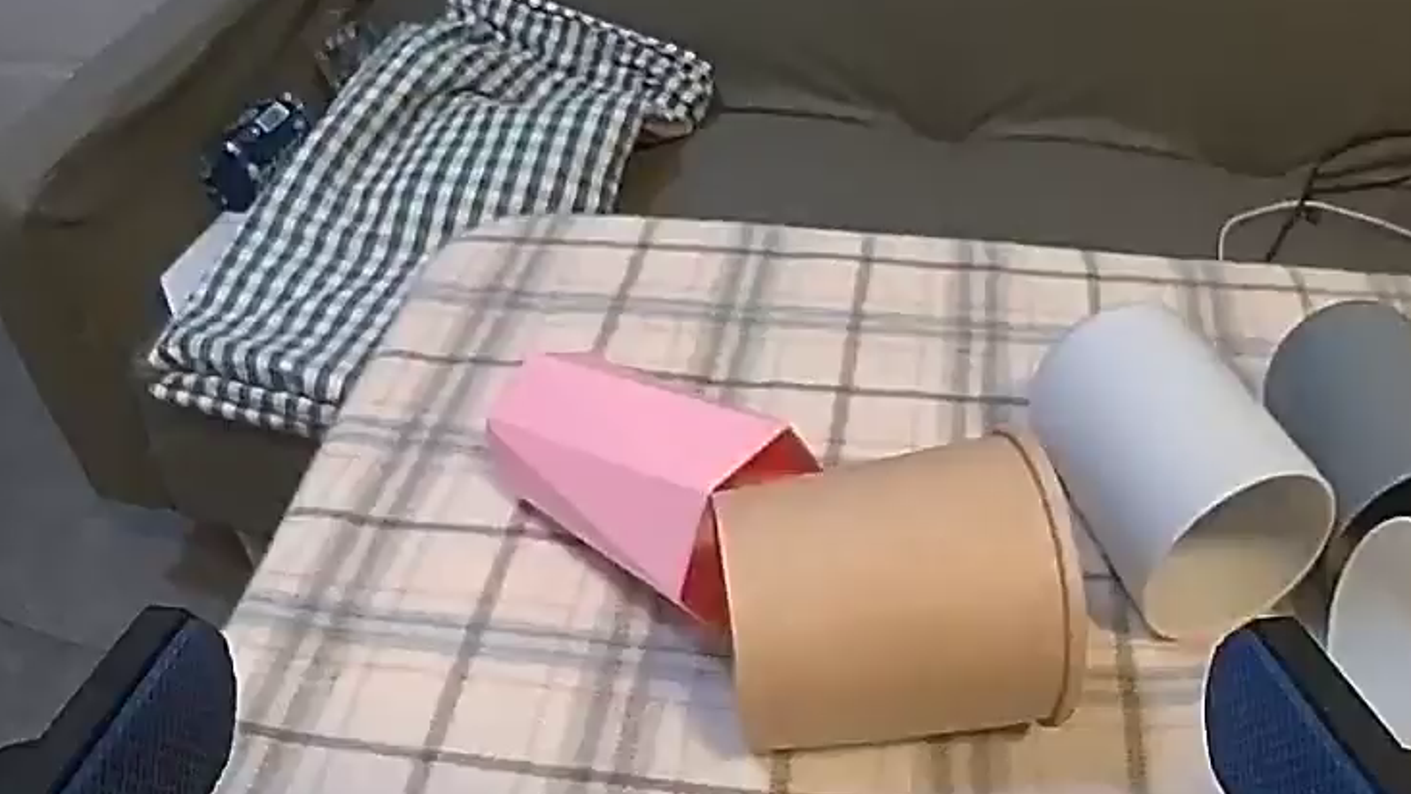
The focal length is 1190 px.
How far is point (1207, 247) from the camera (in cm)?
93.5
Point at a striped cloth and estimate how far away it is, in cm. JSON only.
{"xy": [498, 108], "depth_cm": 98.0}
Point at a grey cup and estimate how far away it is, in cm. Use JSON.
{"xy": [1356, 378], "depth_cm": 37.0}
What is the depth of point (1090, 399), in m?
0.38
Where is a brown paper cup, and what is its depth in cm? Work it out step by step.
Pixel: (906, 596)
Opposite edges: (728, 613), (1079, 571)
Apparent size = √((1079 − 728)² + (613 − 571)²) = 354 px
True size ≈ 8.9 cm
Depth = focal length × true size / apparent size = 1190 × 8.9 / 354 = 29.9 cm
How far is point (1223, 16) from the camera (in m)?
1.00
